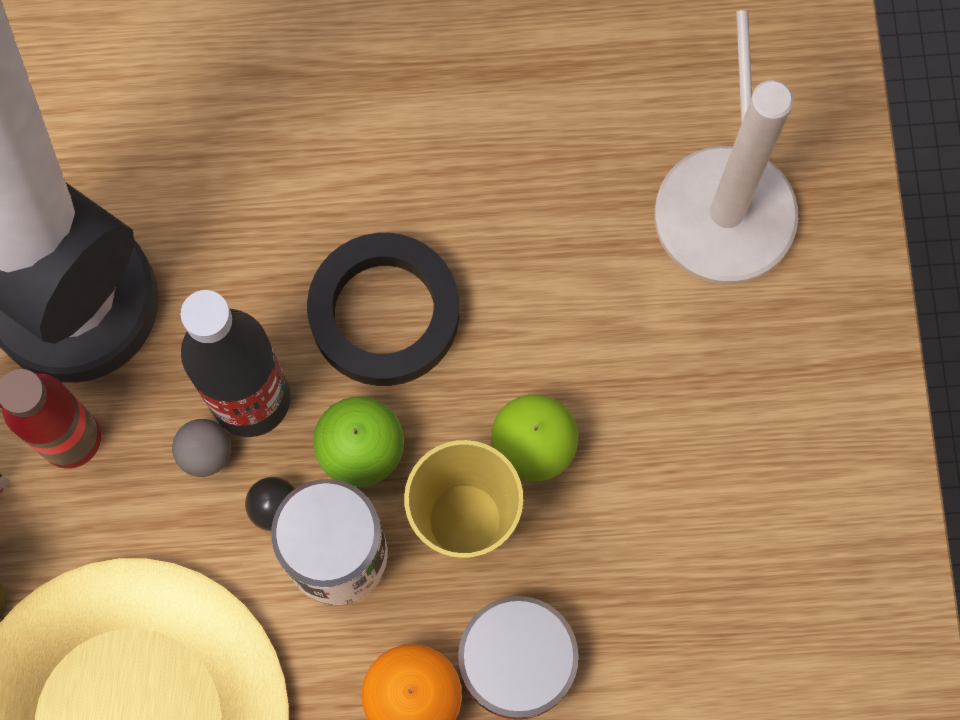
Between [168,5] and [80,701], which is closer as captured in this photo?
[80,701]

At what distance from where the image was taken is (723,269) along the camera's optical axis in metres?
1.351

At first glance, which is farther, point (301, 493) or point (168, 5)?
point (168, 5)

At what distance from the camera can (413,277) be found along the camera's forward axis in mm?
1364

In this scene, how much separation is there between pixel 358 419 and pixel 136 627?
223 mm

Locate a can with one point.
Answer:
[518, 657]

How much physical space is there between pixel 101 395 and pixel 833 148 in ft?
1.949

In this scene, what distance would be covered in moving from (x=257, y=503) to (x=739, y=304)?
1.291 feet

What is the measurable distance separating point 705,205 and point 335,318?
29.5cm

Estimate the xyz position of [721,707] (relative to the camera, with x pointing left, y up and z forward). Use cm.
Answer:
(-17.4, -25.0, 128.2)

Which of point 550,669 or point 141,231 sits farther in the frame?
point 141,231

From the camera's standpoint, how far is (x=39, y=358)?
4.302ft

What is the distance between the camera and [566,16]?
1418 millimetres

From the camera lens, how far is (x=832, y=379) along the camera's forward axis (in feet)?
4.408

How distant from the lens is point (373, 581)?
4.174 ft

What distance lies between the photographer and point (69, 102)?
4.592ft

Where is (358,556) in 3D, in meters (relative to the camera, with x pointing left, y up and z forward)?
(0.082, -0.132, 1.199)

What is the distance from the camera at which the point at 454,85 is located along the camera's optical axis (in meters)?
1.403
